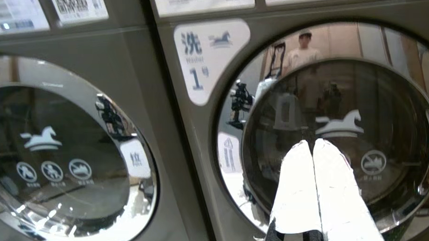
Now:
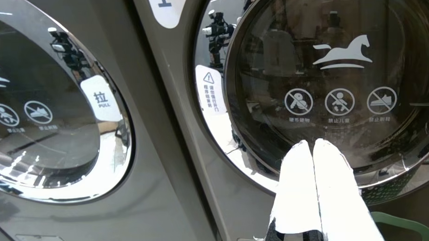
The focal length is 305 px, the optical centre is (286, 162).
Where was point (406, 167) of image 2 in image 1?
[399, 220]
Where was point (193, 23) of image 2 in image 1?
[219, 100]
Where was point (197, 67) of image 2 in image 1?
[220, 134]
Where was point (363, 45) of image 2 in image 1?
[356, 118]
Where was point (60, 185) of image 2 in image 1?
[88, 234]
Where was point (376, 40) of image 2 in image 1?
[366, 114]
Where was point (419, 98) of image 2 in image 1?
[405, 160]
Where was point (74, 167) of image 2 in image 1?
[100, 218]
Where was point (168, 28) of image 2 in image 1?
[199, 106]
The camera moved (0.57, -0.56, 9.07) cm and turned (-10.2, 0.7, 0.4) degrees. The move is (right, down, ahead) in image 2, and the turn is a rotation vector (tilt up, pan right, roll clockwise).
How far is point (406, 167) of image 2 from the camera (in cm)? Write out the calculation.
Same point in image 1: (399, 220)
Lens distortion: small
With the camera's turn undone = (399, 220) rotated by (10.2, -0.7, -0.4) degrees = (393, 164)
Parallax in x = 393 − 406 = -13 px
Pixels from centre = 393 − 286 = 107 px
Depth = (focal length × move right − pixels from centre × move ahead) / parallax = (305 × 0.57 − 107 × 9.07) / (-13) = (173.85 − 970.49) / (-13) = -796.64 / (-13) = 61.3 cm
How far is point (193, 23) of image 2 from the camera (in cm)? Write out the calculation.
Same point in image 1: (219, 100)
Lens distortion: small
With the camera's turn undone = (219, 100) rotated by (10.2, -0.7, -0.4) degrees = (211, 41)
Parallax in x = 211 − 193 = 18 px
Pixels from centre = 211 − 286 = -75 px
Depth = (focal length × move right − pixels from centre × move ahead) / parallax = (305 × 0.57 − (-75) × 9.07) / 18 = (173.85 − (-680.25)) / 18 = 854.1 / 18 = 47.5 cm
